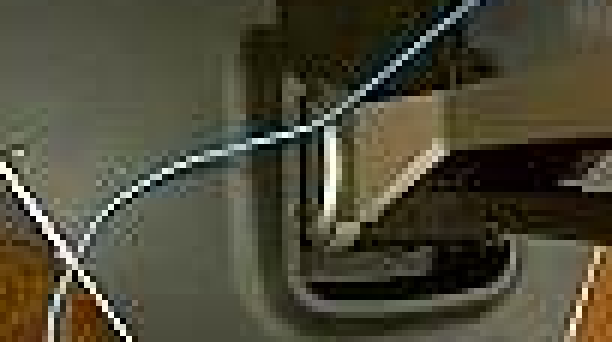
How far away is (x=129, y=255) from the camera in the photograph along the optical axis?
39.1cm

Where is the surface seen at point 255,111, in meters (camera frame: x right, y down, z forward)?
(-0.038, -0.046, 0.425)

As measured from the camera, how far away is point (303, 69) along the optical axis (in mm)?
479

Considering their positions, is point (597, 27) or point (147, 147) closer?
point (147, 147)

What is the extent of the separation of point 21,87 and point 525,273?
0.44 meters

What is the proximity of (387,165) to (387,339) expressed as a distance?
19.8 centimetres

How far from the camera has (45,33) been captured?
398 mm

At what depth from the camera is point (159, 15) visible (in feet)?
1.38

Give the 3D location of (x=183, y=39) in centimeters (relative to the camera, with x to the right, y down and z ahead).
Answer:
(-9.1, -9.8, 42.3)

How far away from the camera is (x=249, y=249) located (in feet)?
1.35

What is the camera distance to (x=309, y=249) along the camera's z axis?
40.5 centimetres

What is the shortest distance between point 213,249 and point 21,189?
13.0 centimetres

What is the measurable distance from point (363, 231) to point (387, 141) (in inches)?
3.06

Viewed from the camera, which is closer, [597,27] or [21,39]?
[21,39]

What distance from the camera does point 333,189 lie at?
0.36 m

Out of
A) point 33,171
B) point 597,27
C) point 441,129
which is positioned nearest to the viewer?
point 441,129

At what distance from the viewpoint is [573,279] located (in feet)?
1.70

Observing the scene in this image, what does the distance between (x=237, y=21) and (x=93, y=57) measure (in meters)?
0.11

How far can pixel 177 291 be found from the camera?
39.9 centimetres

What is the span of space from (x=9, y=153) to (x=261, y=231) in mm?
174

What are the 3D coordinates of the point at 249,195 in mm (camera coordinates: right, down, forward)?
(-42, 18, 413)

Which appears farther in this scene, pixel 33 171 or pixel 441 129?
pixel 33 171

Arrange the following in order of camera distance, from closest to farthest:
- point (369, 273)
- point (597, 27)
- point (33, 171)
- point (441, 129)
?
point (441, 129)
point (33, 171)
point (369, 273)
point (597, 27)
